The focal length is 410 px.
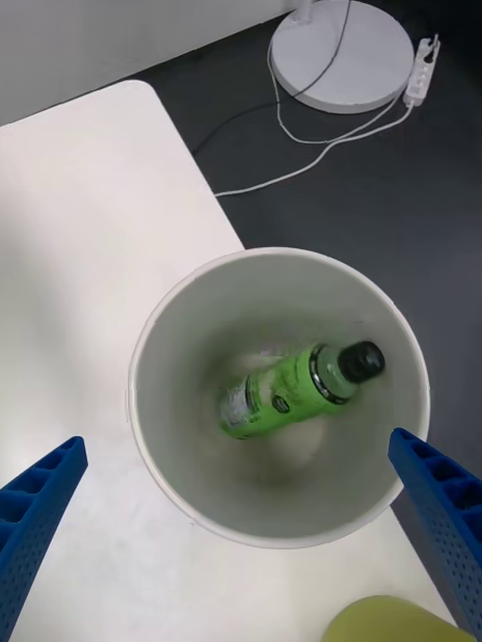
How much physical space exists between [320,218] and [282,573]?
119.2 centimetres

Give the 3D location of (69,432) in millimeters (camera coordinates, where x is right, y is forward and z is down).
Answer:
(-211, 495, 137)

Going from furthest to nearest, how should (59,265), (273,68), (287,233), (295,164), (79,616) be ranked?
(273,68) → (295,164) → (287,233) → (59,265) → (79,616)

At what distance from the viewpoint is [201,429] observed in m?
0.474

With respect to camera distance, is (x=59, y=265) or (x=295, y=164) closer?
(x=59, y=265)

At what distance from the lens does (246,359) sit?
1.711 ft

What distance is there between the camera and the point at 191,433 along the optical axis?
0.423 meters

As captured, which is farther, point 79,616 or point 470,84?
point 470,84

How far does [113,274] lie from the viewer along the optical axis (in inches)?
22.24

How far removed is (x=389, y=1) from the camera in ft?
6.029

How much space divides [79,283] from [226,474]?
328 mm

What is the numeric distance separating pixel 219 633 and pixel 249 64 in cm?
188.3

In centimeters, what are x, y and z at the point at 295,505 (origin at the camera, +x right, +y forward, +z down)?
(4.4, 33.0, 15.0)

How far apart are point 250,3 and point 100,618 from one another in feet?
6.640

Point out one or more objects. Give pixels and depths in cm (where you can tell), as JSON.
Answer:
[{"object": "gray bin", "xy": [160, 448], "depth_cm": 29.8}, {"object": "plastic bottle", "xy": [296, 392]}]

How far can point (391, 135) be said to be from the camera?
5.122ft

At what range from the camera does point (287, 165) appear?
59.30 inches

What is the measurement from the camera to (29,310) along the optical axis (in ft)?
1.796
